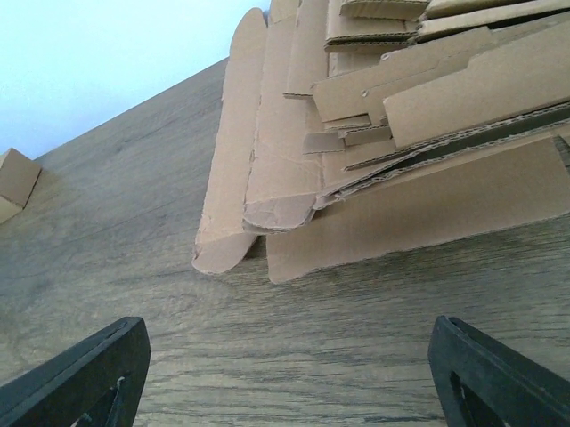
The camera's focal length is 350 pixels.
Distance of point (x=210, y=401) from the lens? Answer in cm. 20.3 cm or so.
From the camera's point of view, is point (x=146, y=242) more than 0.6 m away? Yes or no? No.
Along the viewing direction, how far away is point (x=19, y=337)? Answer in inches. Roughly 13.4 in.
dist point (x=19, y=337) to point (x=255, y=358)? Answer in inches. ~11.2 in
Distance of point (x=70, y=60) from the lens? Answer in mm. It's 485 mm away.
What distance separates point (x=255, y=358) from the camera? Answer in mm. About 204 mm.
